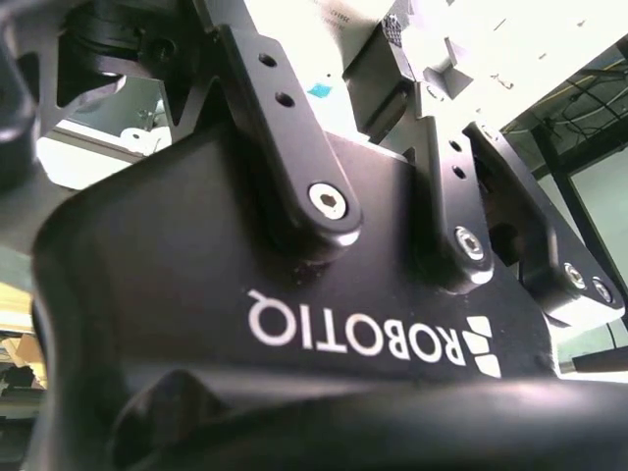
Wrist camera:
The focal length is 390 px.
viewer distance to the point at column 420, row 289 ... 8.5 cm
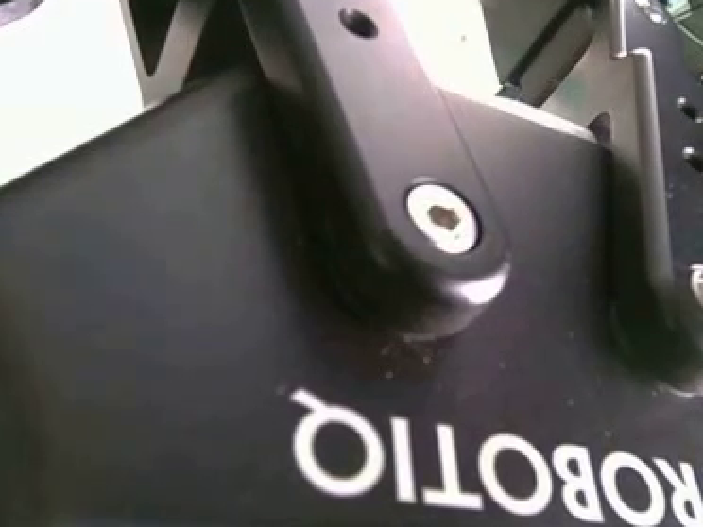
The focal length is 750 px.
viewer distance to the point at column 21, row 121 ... 50.4 cm
